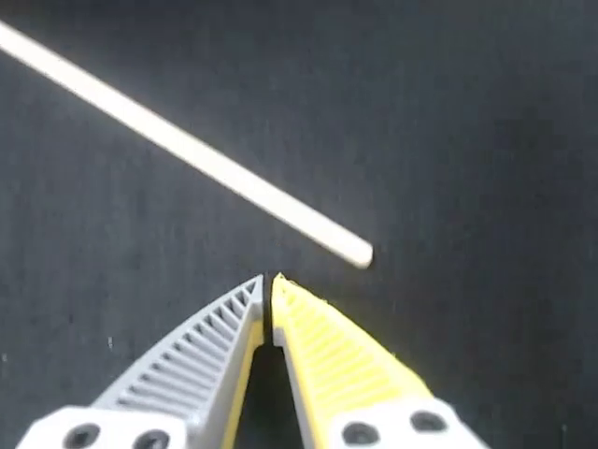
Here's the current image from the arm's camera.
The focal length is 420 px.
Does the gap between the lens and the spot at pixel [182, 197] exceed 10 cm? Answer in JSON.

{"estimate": true}

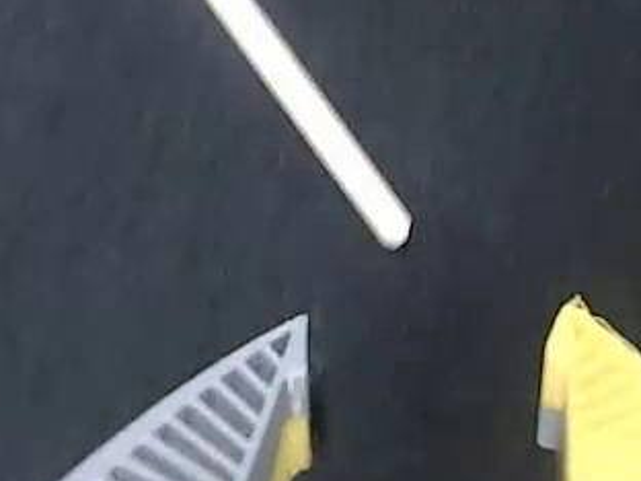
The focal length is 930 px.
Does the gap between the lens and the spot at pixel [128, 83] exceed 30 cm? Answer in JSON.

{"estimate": false}

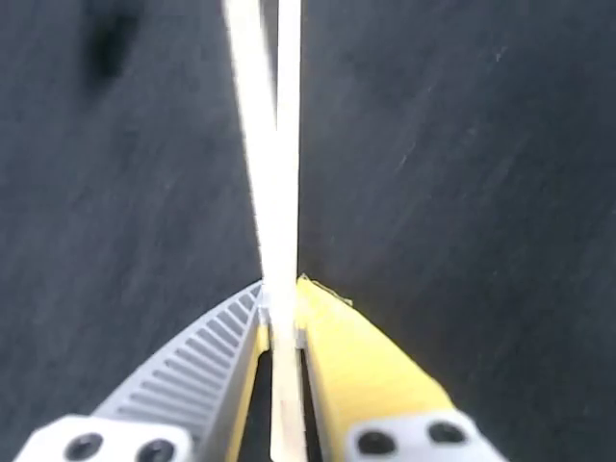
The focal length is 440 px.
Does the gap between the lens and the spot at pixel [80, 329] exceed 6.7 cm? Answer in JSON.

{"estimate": true}

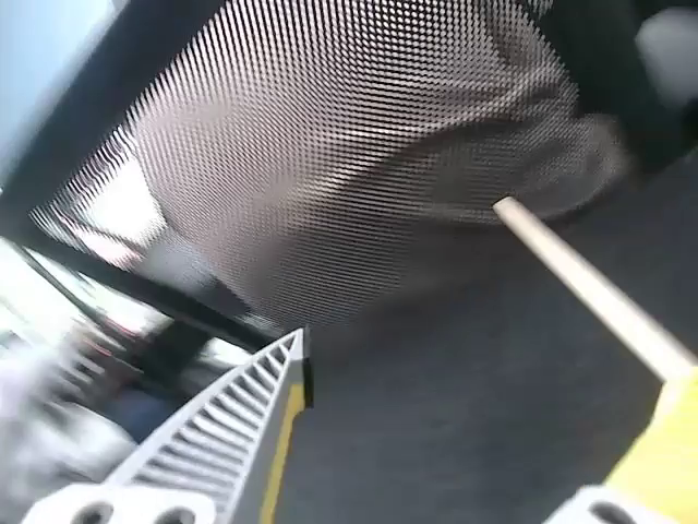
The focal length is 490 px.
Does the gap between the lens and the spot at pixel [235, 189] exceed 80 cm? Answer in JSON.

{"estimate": false}

